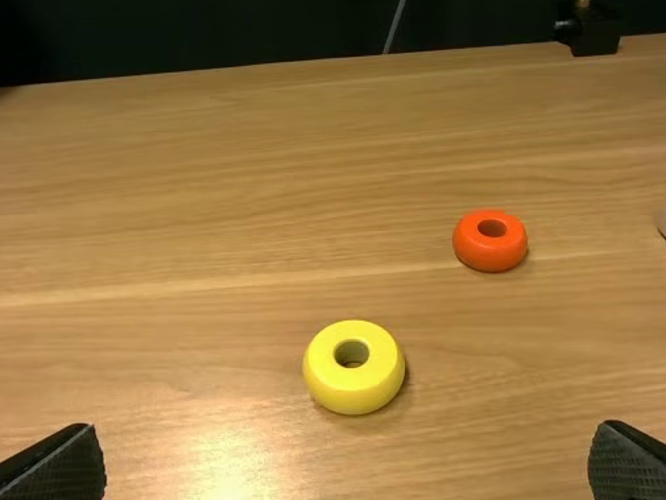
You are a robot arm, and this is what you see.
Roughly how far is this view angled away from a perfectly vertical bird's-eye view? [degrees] 50
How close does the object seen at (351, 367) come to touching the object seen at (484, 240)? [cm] 7.9
